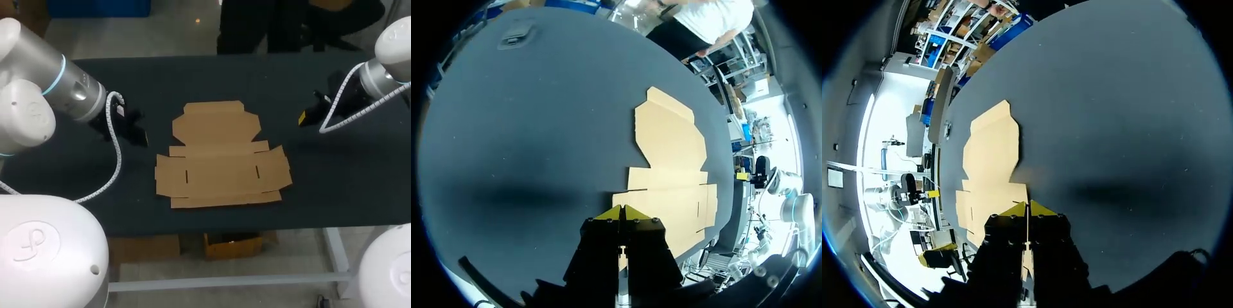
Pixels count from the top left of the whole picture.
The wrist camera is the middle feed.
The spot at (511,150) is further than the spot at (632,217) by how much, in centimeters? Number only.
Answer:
4.3
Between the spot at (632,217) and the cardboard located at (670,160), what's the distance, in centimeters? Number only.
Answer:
21.2
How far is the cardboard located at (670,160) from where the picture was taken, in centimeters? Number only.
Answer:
27.1
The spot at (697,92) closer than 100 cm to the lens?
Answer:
Yes
